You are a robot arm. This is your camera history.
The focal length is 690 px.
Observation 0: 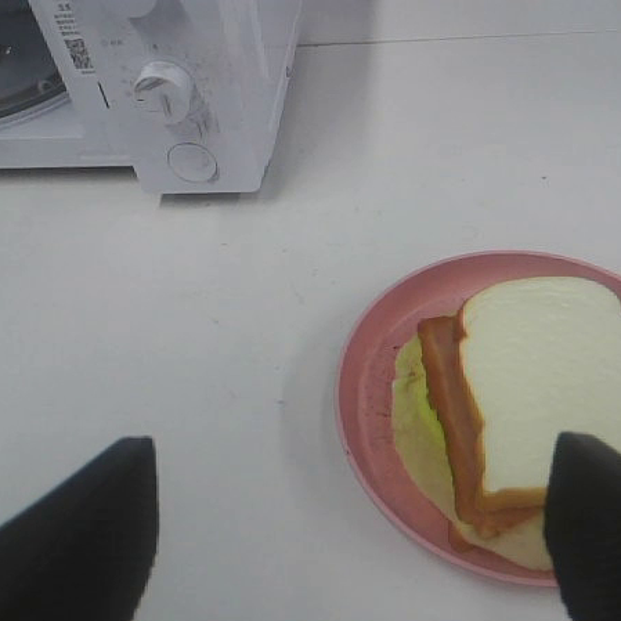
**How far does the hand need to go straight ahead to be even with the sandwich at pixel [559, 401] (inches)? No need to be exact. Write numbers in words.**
eight inches

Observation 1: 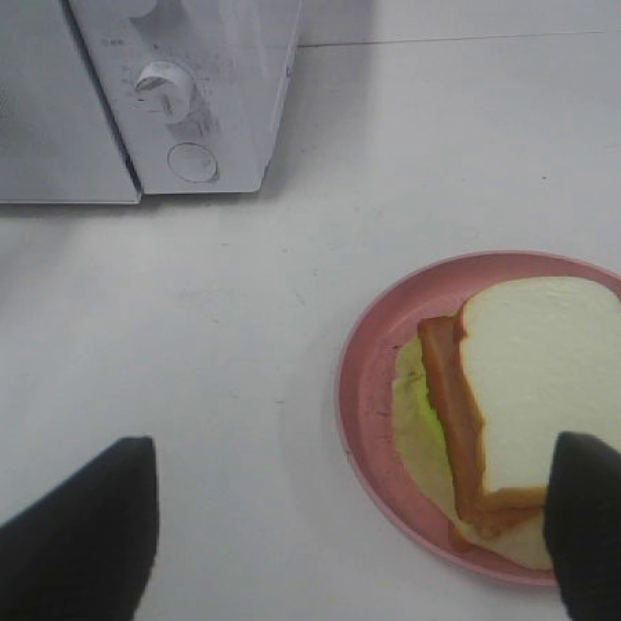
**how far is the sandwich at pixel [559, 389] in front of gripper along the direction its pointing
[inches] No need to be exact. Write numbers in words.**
eight inches

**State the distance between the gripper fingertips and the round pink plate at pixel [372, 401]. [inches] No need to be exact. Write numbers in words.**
eleven inches

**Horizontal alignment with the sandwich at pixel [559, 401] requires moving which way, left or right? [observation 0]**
right

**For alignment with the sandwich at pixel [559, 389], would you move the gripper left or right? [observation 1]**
right

